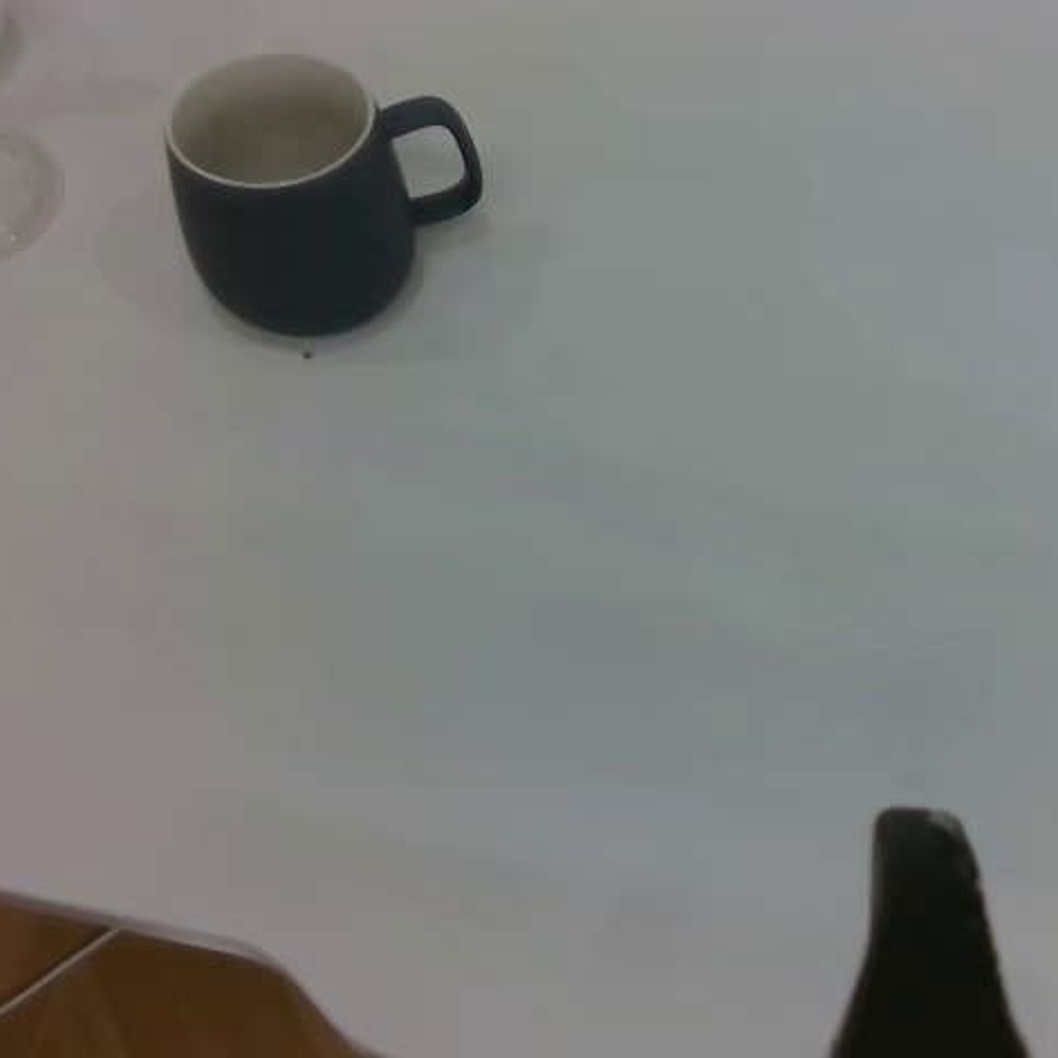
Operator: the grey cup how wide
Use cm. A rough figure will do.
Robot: 11 centimetres
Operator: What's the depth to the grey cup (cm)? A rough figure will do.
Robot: That's 54 centimetres.
